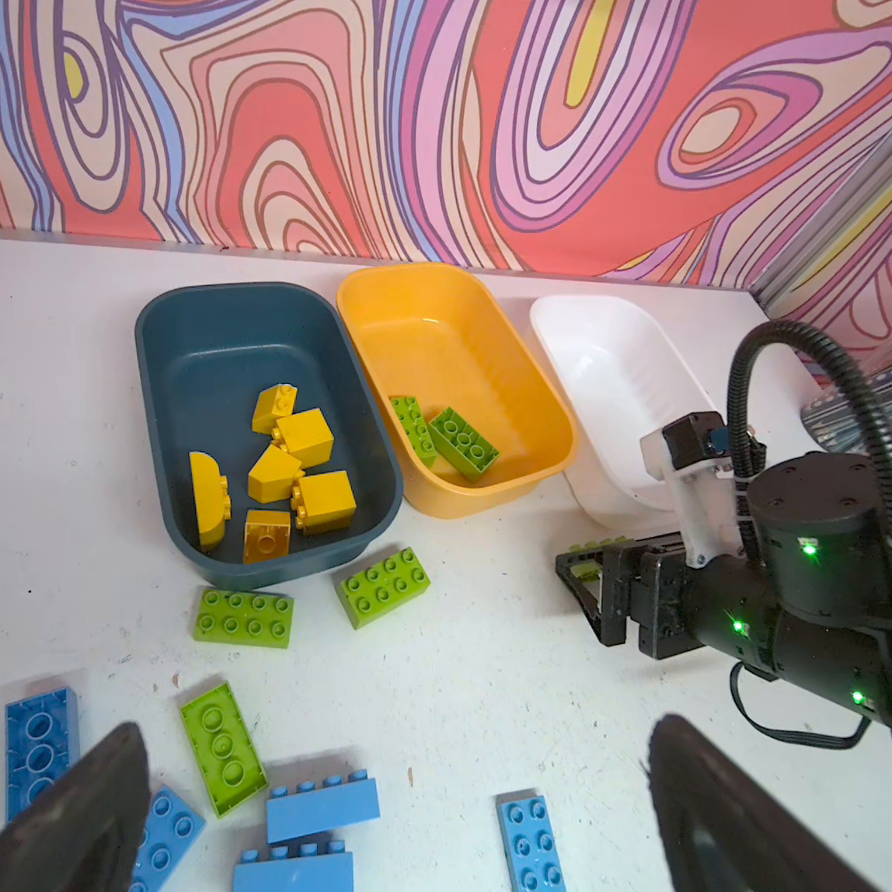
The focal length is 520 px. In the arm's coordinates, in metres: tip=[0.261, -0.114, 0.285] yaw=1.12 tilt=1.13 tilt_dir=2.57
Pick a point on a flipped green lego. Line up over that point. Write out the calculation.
Flipped green lego: at (221, 747)
Spot straight below the gripper: (277, 840)
Offset right in the picture ≈ -0.037 m
Offset up in the picture ≈ 0.045 m
Picture right, in the arm's axes = (cos(yaw), sin(yaw)) = (cos(1.12), sin(1.12)) = (0.436, 0.900)
Picture up, in the arm's axes = (-sin(yaw), cos(yaw)) = (-0.900, 0.436)
Move = offset right × picture right + offset up × picture up = -0.037 × (0.436, 0.900) + 0.045 × (-0.900, 0.436) = (-0.057, -0.014) m
Target = tip + move = (0.261, -0.114) + (-0.057, -0.014) = (0.204, -0.128) m
Length of the move = √((-0.057)² + (-0.014)²) = 0.059 m
Lined up already (within 0.02 m)? 0.059 ≥ 0.02, so no
